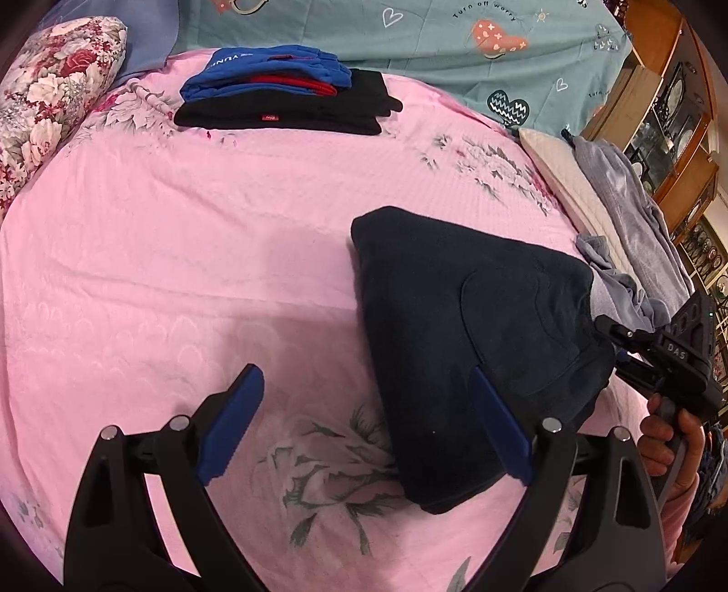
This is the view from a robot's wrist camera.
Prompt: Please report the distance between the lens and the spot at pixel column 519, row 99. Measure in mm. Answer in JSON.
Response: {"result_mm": 576}

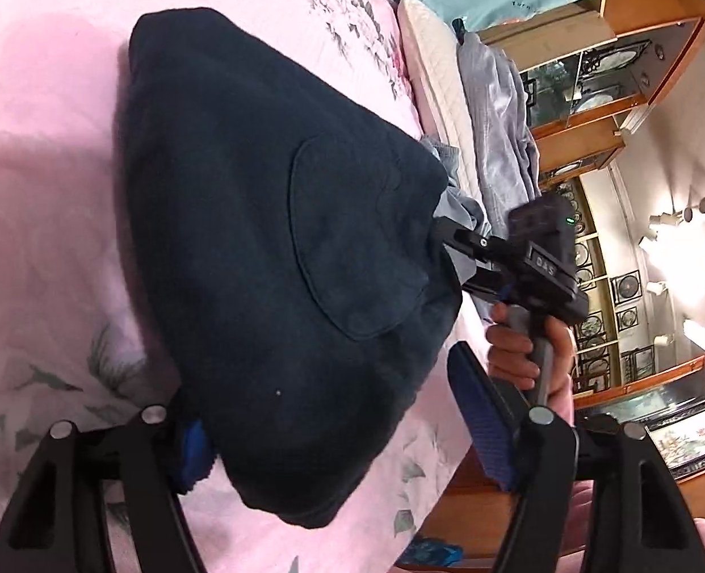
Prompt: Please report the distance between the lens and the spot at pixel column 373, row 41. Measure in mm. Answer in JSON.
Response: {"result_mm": 427}

